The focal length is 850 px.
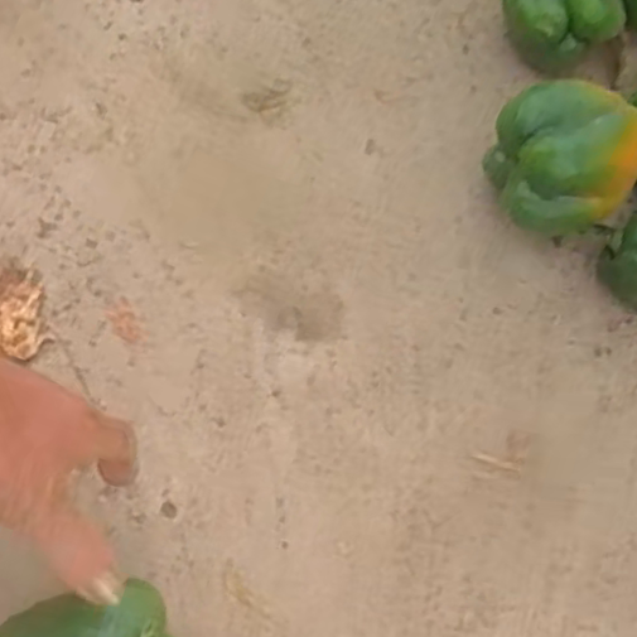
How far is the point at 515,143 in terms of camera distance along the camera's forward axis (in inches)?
18.44

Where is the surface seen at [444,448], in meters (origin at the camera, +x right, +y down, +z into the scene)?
(0.067, 0.070, 0.459)

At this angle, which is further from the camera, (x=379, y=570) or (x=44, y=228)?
(x=44, y=228)

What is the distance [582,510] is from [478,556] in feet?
0.20

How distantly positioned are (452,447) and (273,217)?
165mm

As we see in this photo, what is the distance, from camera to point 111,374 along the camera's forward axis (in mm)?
450

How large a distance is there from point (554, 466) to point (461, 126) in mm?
203

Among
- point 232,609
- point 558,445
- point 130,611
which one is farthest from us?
point 558,445

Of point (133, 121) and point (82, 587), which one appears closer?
point (82, 587)

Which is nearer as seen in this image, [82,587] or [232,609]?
[82,587]

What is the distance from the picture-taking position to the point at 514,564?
0.44 m

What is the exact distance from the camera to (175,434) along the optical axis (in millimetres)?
447

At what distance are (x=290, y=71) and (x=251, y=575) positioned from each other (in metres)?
0.30

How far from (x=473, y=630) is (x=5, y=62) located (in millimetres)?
423

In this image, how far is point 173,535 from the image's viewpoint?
426 mm

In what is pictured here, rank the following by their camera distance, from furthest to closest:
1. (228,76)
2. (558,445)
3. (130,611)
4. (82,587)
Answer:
(228,76) → (558,445) → (130,611) → (82,587)

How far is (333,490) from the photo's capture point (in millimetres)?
445

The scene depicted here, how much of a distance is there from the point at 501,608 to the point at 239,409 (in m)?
0.17

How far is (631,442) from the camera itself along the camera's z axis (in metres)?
0.47

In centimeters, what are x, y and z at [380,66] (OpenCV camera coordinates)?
(3.6, -15.2, 53.3)

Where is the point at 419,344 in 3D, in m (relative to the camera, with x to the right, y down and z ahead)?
(0.055, 0.015, 0.478)

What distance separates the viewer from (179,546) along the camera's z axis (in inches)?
16.67

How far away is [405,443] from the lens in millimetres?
458
